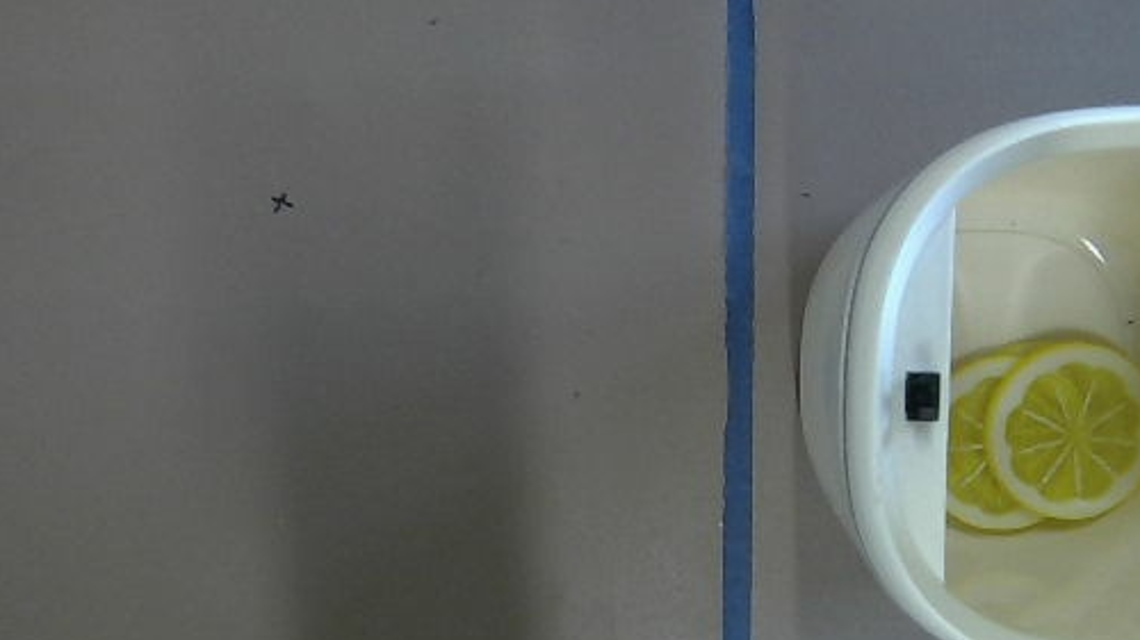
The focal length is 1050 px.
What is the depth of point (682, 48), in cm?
37.5
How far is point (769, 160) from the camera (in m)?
0.38
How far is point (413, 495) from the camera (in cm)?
39.1
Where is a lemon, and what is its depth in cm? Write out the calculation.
Position in the image: (1070, 436)
Edge pixels: (1070, 342), (1070, 520)
Apparent size = 520 - 342 = 178 px
Actual size ≈ 6.2 cm
Depth = focal length * actual size / apparent size = 1050 * 6.2 / 178 = 36.6 cm
